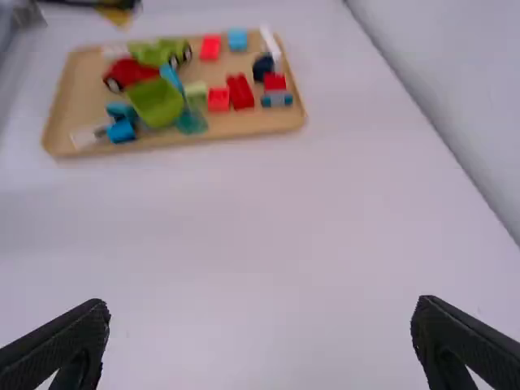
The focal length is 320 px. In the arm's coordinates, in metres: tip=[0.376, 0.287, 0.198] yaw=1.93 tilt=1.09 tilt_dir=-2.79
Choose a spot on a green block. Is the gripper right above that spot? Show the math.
Green block: at (157, 102)
Spot straight below the gripper: below the picture
Offset right in the picture ≈ -0.154 m
Offset up in the picture ≈ 0.363 m
Picture right, in the arm's axes = (cos(yaw), sin(yaw)) = (cos(1.93), sin(1.93)) = (-0.352, 0.936)
Picture up, in the arm's axes = (-sin(yaw), cos(yaw)) = (-0.936, -0.352)
Move = offset right × picture right + offset up × picture up = -0.154 × (-0.352, 0.936) + 0.363 × (-0.936, -0.352) = (-0.286, -0.272) m
Target = tip + move = (0.376, 0.287) + (-0.286, -0.272) = (0.090, 0.015) m
Distance to move = √((-0.286)² + (-0.272)²) = 0.395 m
Lined up (within 0.02 m)? 0.395 ≥ 0.02, so no
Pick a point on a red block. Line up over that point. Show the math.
Red block: at (240, 93)
Spot straight below the gripper: below the picture
Offset right in the picture ≈ -0.032 m
Offset up in the picture ≈ 0.385 m
Picture right, in the arm's axes = (cos(yaw), sin(yaw)) = (cos(1.93), sin(1.93)) = (-0.352, 0.936)
Picture up, in the arm's axes = (-sin(yaw), cos(yaw)) = (-0.936, -0.352)
Move = offset right × picture right + offset up × picture up = -0.032 × (-0.352, 0.936) + 0.385 × (-0.936, -0.352) = (-0.349, -0.165) m
Target = tip + move = (0.376, 0.287) + (-0.349, -0.165) = (0.027, 0.122) m
Distance to move = √((-0.349)² + (-0.165)²) = 0.386 m
Lined up before moving (within 0.02 m)? 0.386 ≥ 0.02, so no
